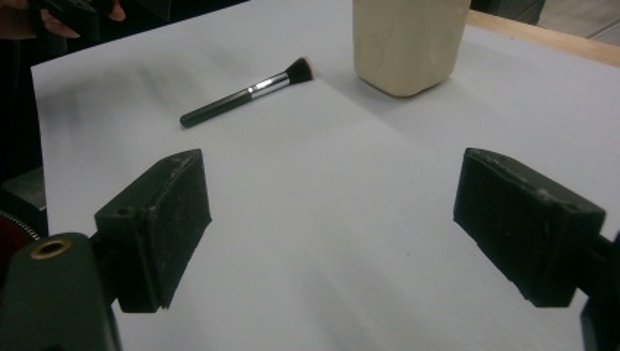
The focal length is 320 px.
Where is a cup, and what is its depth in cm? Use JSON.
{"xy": [407, 40], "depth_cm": 26.3}
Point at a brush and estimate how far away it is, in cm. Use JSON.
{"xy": [244, 91], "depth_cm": 32.6}
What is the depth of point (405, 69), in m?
0.281
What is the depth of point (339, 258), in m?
0.195
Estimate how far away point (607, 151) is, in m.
0.232
